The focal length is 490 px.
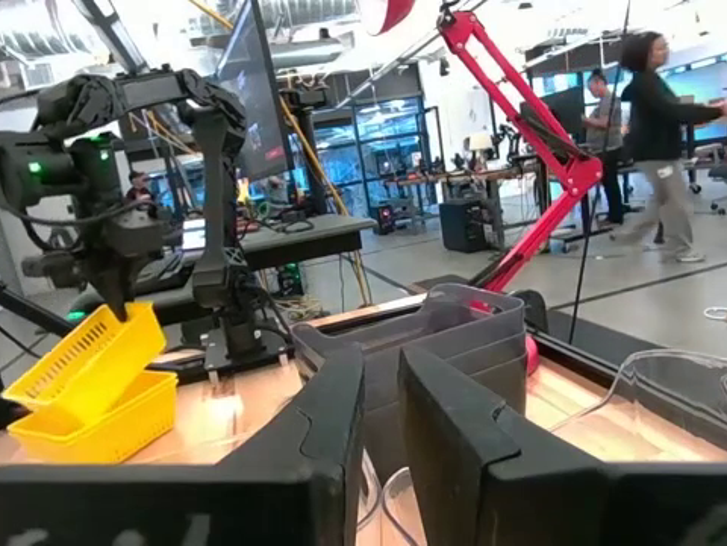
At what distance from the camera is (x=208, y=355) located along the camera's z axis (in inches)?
30.56

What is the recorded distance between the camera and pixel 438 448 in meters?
0.080

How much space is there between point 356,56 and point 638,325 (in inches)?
147.84

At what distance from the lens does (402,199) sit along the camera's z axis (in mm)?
5280

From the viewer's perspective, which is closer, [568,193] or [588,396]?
[588,396]

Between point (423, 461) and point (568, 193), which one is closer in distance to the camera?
point (423, 461)

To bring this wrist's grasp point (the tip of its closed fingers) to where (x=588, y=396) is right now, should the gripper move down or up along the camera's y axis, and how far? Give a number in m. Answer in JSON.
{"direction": "down", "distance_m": 0.110}

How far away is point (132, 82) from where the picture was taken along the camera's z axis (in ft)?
1.959

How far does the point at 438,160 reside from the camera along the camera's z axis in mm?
5164

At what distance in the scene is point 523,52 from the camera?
4541 mm

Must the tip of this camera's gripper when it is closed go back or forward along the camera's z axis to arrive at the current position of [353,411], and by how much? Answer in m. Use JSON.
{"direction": "back", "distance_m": 0.036}

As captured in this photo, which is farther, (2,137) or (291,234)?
(291,234)

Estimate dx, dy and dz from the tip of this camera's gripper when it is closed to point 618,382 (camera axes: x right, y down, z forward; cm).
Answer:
(25.6, 9.4, 40.3)

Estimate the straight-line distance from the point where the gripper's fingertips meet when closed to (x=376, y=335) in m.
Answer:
0.443

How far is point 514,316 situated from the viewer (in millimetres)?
443

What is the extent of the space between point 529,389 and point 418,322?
5.58 inches

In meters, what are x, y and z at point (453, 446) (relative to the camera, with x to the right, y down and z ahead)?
(0.013, 0.026, 0.073)

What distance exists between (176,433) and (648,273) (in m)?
3.462

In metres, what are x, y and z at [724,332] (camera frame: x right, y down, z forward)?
(1.649, 0.274, 2.301)

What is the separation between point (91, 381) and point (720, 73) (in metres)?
5.562

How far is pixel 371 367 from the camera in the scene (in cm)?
39.4

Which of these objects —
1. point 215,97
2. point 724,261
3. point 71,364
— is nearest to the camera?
point 71,364

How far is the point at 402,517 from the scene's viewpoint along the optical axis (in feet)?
1.262

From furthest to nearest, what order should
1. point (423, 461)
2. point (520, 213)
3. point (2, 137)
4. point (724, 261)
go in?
point (520, 213) > point (724, 261) > point (2, 137) > point (423, 461)

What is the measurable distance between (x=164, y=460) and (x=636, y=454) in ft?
1.517

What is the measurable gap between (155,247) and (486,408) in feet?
1.792

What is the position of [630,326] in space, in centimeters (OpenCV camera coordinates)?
(134.8, 27.2, 253.1)
